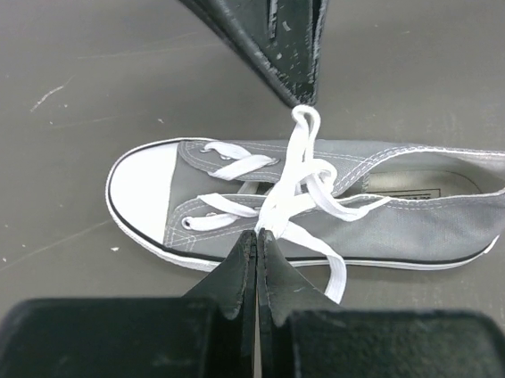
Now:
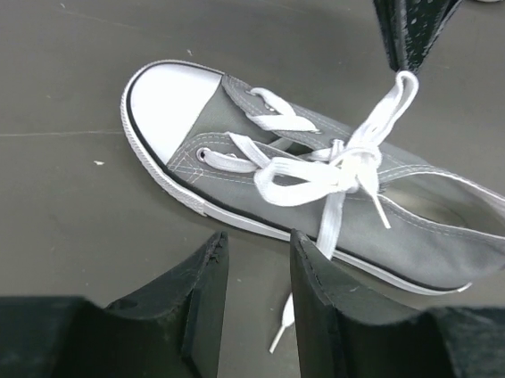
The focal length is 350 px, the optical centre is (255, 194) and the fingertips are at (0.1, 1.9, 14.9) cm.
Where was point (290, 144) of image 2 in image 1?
[257, 183]
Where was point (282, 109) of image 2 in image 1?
[237, 154]
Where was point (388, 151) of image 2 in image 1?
[346, 150]
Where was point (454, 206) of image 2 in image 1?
[448, 168]
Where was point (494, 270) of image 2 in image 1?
out of view
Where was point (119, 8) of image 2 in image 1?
[93, 108]
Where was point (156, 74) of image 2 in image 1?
[125, 166]
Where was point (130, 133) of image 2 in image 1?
[122, 226]
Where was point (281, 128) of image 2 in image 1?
[240, 174]
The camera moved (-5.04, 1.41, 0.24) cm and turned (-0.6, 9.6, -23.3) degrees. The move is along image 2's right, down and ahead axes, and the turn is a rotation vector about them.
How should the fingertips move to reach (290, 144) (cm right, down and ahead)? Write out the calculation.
Match in image 1: (257, 183)
Lens distortion: small
With the camera's turn undone = (257, 183) rotated by (0.6, -9.6, 23.3) degrees = (204, 169)
Shift in x = 204 - 290 = -86 px
Pixels from centre = 204 - 255 = -51 px
Depth = (focal length * move right - pixels from centre * move ahead) / shift = (350 * (-5.04) - (-51) * 0.24) / (-86) = (-1764 - (-12.24)) / (-86) = -1751.76 / (-86) = 20.4 cm
Right of the camera = (x - centre x) * depth / focal length = (290 - 255) * 20.4 / 350 = 2.0 cm
Down from the camera = (y - centre y) * depth / focal length = (144 - 194) * 20.4 / 350 = -2.9 cm
Offset = (right, down, depth) - fingertips = (2.0, -2.9, 20.4) - (0.1, 1.9, 14.9) = (1.9, -4.8, 5.5) cm
Would closing now pinch that exact spot? no
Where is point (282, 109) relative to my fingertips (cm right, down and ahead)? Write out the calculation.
Match in image 1: (237, 154)
Lens distortion: small
With the camera's turn undone = (237, 154) rotated by (0.6, -9.6, 23.3) degrees = (197, 134)
Shift in x = 197 - 282 = -85 px
Pixels from centre = 197 - 255 = -58 px
Depth = (focal length * move right - pixels from centre * move ahead) / shift = (350 * (-5.04) - (-58) * 0.24) / (-85) = (-1764 - (-13.92)) / (-85) = -1750.08 / (-85) = 20.6 cm
Right of the camera = (x - centre x) * depth / focal length = (282 - 255) * 20.6 / 350 = 1.6 cm
Down from the camera = (y - centre y) * depth / focal length = (109 - 194) * 20.6 / 350 = -5.0 cm
Offset = (right, down, depth) - fingertips = (1.6, -5.0, 20.6) - (0.1, 1.9, 14.9) = (1.5, -6.9, 5.7) cm
Would closing now pinch that exact spot? no
